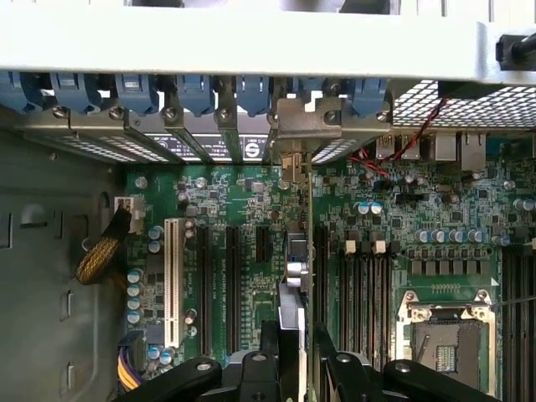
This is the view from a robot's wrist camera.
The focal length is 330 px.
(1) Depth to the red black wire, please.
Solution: Close to 221 mm.
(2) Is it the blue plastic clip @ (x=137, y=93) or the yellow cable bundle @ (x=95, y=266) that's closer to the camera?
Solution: The closer one is the blue plastic clip.
